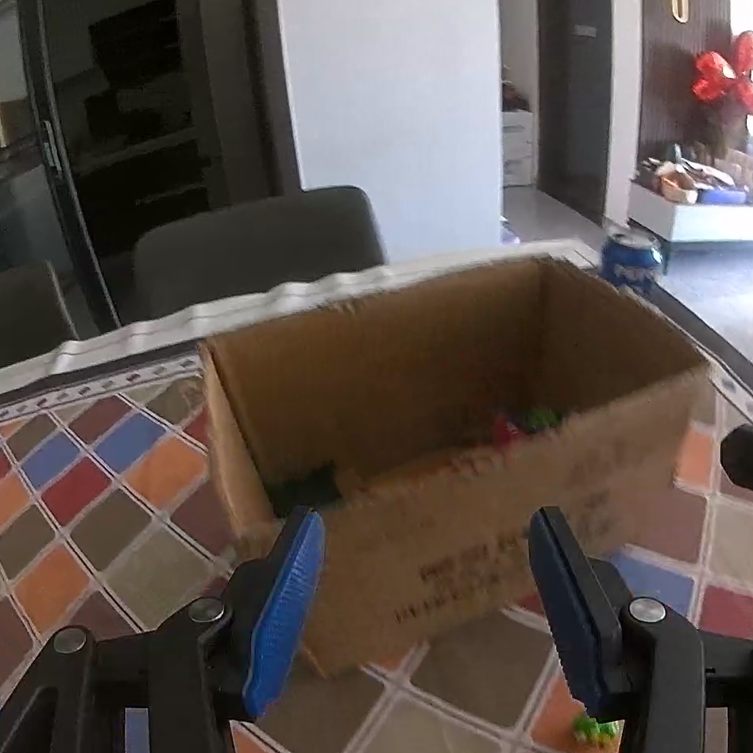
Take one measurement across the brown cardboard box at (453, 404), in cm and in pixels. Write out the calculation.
Real size ≈ 19.6 cm
Endpoints: (418, 283), (511, 601)
Size in the image = √((511 - 418)² + (601 - 283)²) = 331 px
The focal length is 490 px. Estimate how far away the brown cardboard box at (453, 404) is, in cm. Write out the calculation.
Distance = focal length × real size / size in the image = 490 × 19.6 / 331 = 29.0 cm
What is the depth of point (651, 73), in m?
1.89
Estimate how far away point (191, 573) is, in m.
0.30
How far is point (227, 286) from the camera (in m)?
0.64
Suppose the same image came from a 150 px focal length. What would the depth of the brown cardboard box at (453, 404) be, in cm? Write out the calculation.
Distance = focal length × real size / size in the image = 150 × 19.6 / 331 = 8.9 cm
